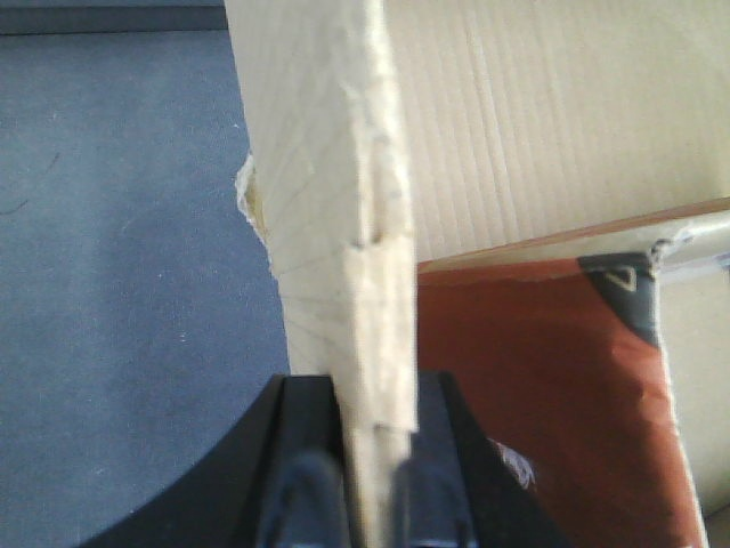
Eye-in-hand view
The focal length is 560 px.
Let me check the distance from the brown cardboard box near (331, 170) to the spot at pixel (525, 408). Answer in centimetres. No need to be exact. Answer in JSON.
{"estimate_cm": 10}
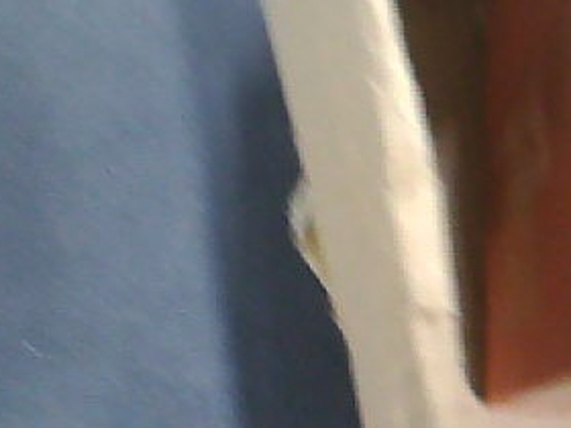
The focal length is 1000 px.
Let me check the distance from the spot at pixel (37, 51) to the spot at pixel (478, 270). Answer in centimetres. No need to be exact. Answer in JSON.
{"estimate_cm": 17}
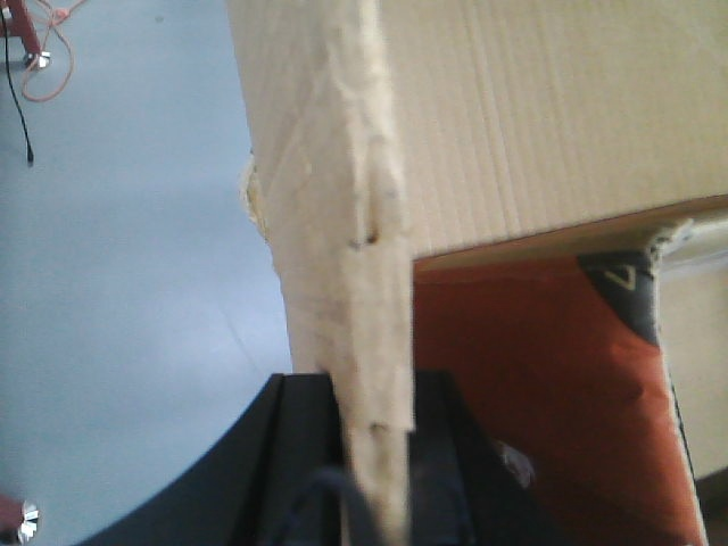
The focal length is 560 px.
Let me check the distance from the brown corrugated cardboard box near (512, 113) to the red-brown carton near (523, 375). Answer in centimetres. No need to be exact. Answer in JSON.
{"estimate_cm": 14}
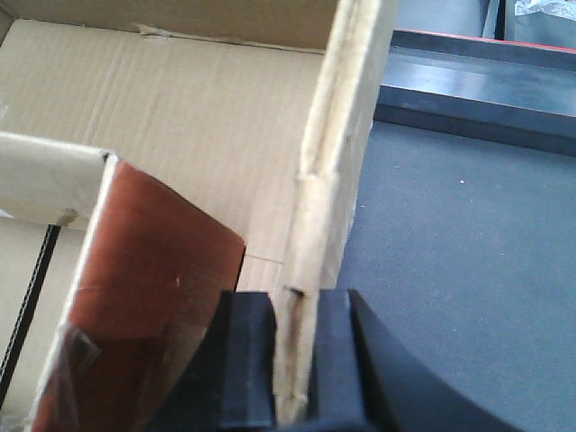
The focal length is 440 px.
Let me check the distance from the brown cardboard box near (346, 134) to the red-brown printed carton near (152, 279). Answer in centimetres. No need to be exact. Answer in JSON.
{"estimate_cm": 10}
